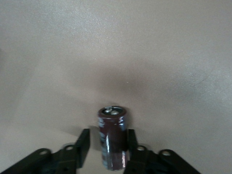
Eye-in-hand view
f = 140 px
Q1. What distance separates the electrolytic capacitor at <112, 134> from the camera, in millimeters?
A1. Measured from the camera, the electrolytic capacitor at <112, 134> is 134 millimeters away.

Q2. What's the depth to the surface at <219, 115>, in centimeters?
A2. Seen from the camera, the surface at <219, 115> lies at a depth of 15.4 centimeters.

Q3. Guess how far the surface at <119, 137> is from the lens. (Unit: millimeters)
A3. The depth of the surface at <119, 137> is 136 millimeters.

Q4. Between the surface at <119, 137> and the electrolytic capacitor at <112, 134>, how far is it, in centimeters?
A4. A string stretched from the electrolytic capacitor at <112, 134> to the surface at <119, 137> would measure 0.8 centimeters.

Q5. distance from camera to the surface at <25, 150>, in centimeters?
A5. The surface at <25, 150> sits 17.5 centimeters from the camera.

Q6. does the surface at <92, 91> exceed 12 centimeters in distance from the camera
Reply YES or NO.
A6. YES

